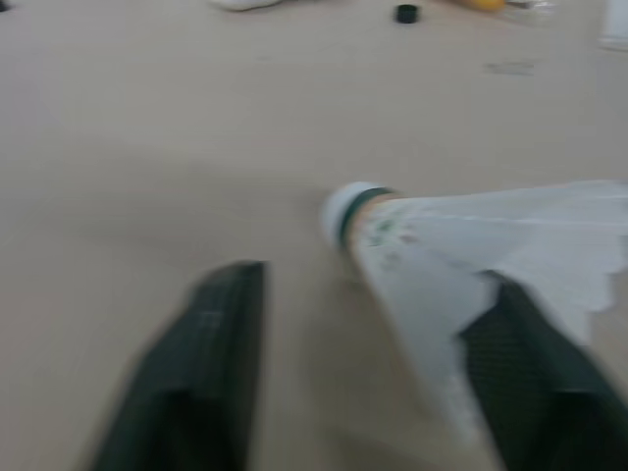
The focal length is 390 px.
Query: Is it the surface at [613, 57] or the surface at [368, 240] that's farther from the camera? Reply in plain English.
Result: The surface at [613, 57] lies farther out.
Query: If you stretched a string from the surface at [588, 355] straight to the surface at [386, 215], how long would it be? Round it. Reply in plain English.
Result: Just about 7 cm.
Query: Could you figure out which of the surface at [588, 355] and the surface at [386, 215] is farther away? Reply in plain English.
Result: Probably the surface at [386, 215].
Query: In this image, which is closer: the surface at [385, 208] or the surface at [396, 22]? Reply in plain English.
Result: That's the surface at [385, 208].
